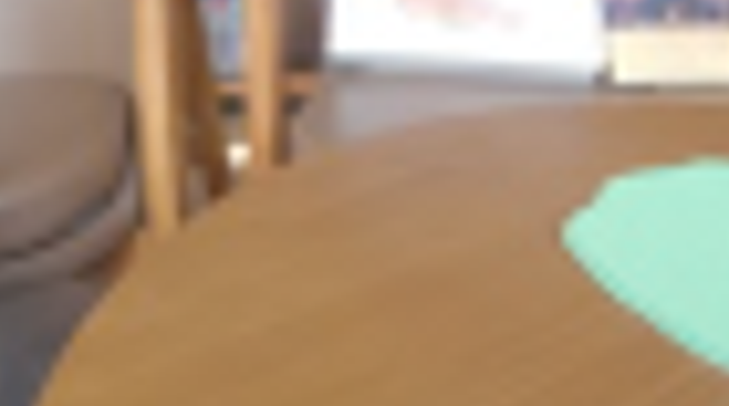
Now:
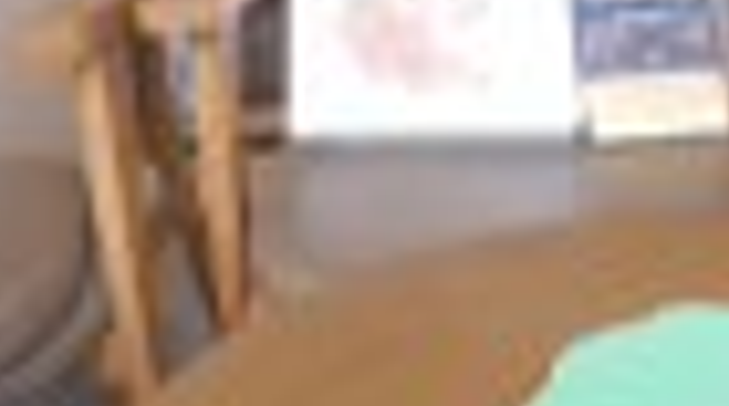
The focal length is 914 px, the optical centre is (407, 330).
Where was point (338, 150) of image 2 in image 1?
[373, 72]
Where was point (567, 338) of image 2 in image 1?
[612, 171]
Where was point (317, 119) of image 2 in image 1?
[354, 43]
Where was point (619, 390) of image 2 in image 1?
[661, 210]
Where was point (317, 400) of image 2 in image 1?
[384, 203]
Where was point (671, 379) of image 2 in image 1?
[707, 206]
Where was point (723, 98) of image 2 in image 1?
out of view
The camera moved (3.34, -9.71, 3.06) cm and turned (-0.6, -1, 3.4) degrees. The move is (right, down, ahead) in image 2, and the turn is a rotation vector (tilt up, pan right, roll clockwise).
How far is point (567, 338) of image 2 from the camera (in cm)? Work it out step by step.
Same point in image 1: (612, 171)
Lens distortion: small
Corrected for the turn = (612, 171) rotated by (0.6, 1, -3.4) degrees = (619, 148)
Disparity in y = 148 - 338 = -190 px
Pixels from centre = 148 - 330 = -182 px
Depth = (focal length * move down - pixels from centre * move ahead) / disparity = (914 * (-9.71) - (-182) * 3.06) / (-190) = (-8874.94 - (-556.92)) / (-190) = -8318.02 / (-190) = 43.8 cm
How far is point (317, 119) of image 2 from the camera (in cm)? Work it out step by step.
Same point in image 1: (354, 43)
Lens distortion: too large to triangulate
Depth ~ 90.4 cm
